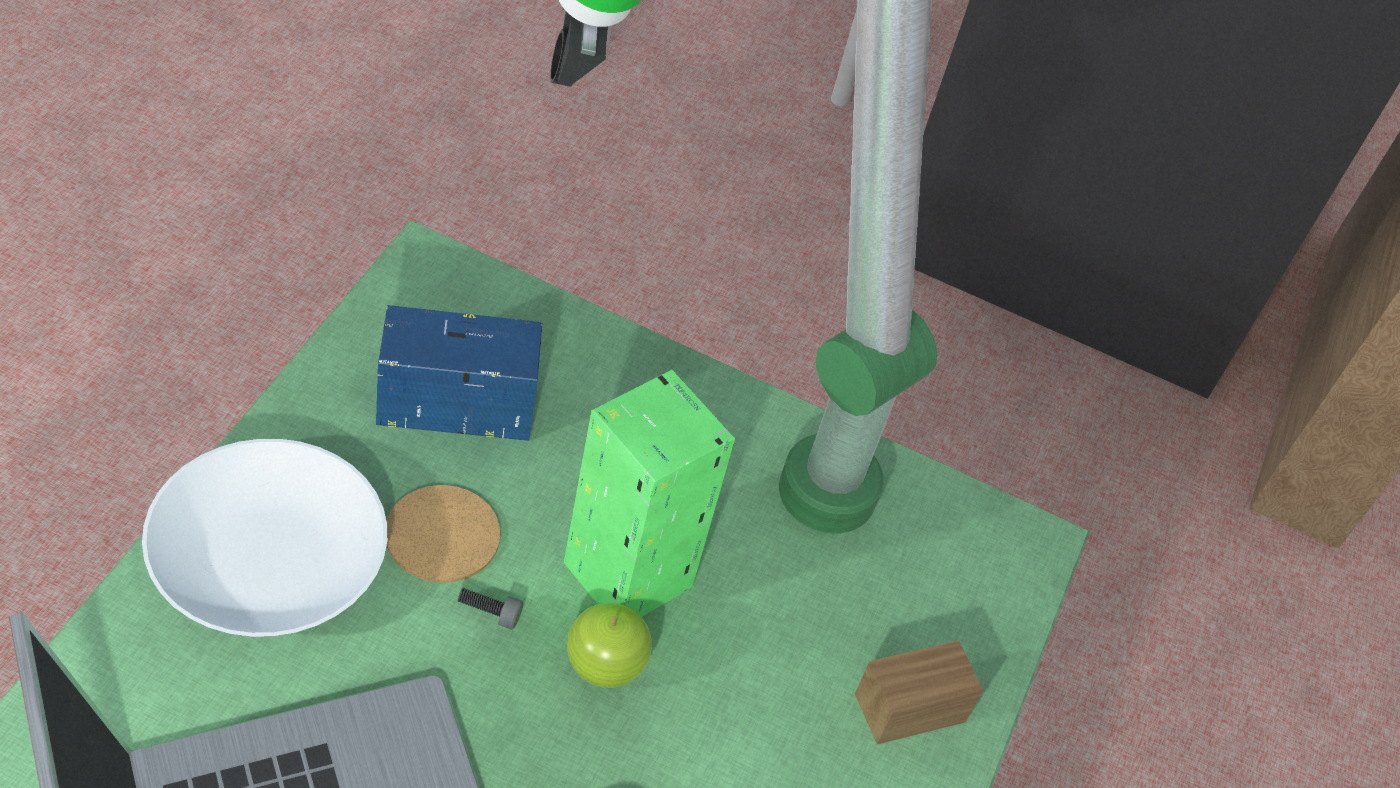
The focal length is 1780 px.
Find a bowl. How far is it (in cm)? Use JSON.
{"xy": [264, 537], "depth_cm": 133.7}
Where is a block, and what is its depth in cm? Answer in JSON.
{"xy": [918, 692], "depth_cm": 129.2}
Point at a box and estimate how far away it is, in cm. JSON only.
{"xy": [646, 494], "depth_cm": 121.1}
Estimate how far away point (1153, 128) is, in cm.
220.3
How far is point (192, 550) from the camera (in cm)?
131.7
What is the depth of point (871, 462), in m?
1.44
